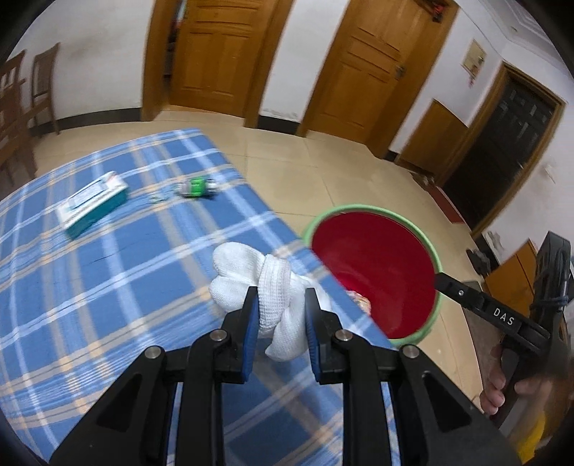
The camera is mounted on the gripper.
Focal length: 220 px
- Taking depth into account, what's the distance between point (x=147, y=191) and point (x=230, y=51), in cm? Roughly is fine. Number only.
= 182
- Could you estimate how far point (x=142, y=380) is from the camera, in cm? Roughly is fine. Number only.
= 5
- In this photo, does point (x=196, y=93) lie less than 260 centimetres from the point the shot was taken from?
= Yes.
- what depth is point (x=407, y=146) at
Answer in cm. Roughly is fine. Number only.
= 193
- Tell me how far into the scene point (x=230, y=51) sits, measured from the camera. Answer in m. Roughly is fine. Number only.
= 1.28
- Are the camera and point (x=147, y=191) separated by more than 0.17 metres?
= Yes.
